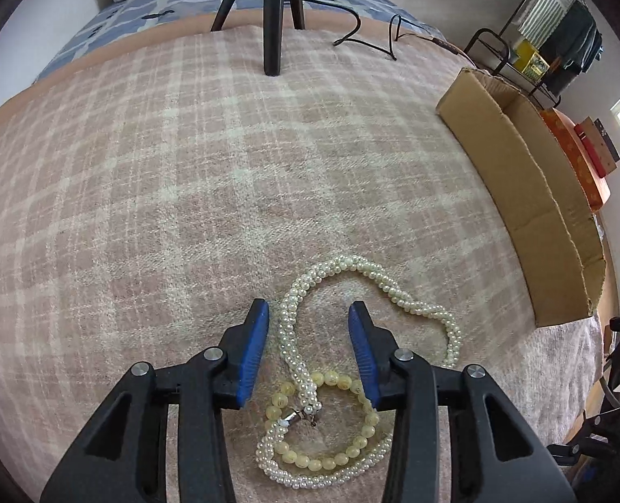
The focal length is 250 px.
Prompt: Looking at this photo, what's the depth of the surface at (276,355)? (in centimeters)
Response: 11.6

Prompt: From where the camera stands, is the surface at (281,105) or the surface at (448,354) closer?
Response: surface at (448,354)

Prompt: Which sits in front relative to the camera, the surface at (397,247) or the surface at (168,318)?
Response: surface at (168,318)

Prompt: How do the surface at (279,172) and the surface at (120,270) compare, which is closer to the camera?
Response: surface at (120,270)

